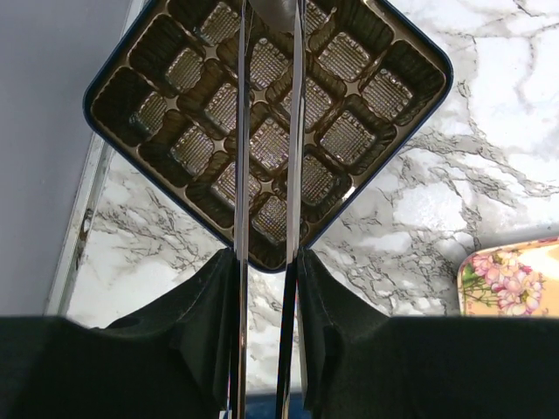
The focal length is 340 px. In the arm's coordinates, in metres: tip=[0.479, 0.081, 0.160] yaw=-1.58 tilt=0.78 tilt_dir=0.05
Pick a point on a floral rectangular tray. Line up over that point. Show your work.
Floral rectangular tray: pixel (507, 279)
Spot straight below the gripper: (283, 220)
Offset right in the picture ≈ 0.184 m
Offset up in the picture ≈ -0.047 m
Picture right, in the arm's axes = (cos(yaw), sin(yaw)) = (cos(-1.58), sin(-1.58)) = (-0.009, -1.000)
Picture up, in the arm's axes = (-sin(yaw), cos(yaw)) = (1.000, -0.009)
Move = offset right · picture right + offset up · picture up = 0.184 · (-0.009, -1.000) + (-0.047) · (1.000, -0.009) = (-0.049, -0.184) m
Target = tip + move = (0.479, 0.081) + (-0.049, -0.184) = (0.430, -0.103) m
Distance to move = √((-0.049)² + (-0.184)²) = 0.190 m
Already lined up (within 0.02 m)? 0.190 ≥ 0.02, so no
